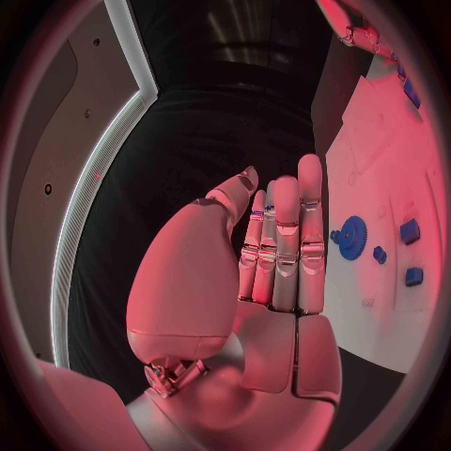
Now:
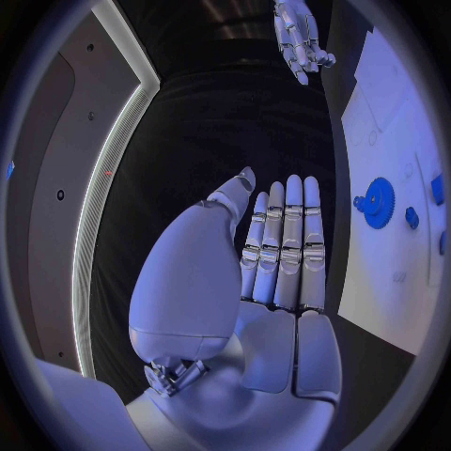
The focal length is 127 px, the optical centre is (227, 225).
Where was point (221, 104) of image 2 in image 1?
[215, 125]
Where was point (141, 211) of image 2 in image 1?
[127, 220]
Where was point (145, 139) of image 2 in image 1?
[137, 147]
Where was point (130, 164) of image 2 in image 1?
[120, 169]
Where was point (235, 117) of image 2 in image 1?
[227, 140]
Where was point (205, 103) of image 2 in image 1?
[199, 121]
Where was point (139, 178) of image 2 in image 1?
[128, 185]
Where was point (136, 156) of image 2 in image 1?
[127, 162]
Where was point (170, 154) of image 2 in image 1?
[161, 167]
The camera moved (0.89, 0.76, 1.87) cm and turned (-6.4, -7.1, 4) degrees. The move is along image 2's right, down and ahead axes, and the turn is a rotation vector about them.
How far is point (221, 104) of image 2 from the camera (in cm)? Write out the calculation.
Same point in image 1: (215, 125)
Lens distortion: too large to triangulate
Estimated depth ≈ 79.8 cm
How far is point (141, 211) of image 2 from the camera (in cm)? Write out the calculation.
Same point in image 1: (127, 220)
Lens distortion: too large to triangulate
Estimated depth ≈ 80.0 cm
